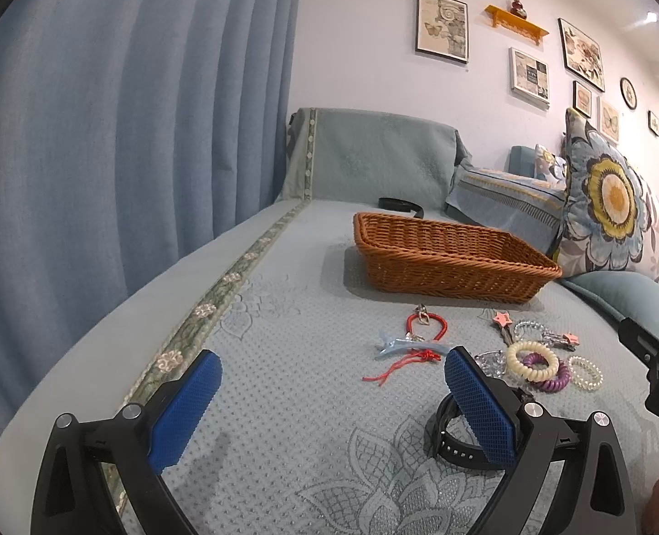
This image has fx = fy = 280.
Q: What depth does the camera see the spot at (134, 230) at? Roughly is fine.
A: 42 cm
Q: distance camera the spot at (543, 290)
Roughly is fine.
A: 39 cm
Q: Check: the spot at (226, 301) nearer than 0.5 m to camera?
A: yes
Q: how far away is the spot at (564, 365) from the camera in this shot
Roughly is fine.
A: 19 cm
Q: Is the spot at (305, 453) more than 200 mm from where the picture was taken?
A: no
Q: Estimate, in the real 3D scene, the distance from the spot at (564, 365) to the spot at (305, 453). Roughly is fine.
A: 25 cm
